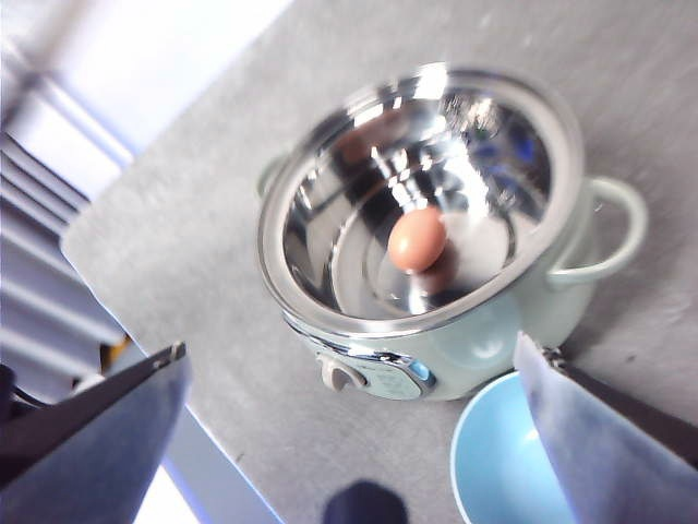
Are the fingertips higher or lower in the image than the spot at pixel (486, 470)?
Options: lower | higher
higher

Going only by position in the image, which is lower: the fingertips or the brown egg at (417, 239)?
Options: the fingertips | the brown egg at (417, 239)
the fingertips

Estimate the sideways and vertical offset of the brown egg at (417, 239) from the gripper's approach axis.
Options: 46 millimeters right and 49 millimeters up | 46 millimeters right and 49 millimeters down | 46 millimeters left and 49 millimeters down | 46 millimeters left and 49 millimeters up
46 millimeters right and 49 millimeters down

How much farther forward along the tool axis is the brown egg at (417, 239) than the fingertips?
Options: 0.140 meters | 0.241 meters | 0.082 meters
0.241 meters

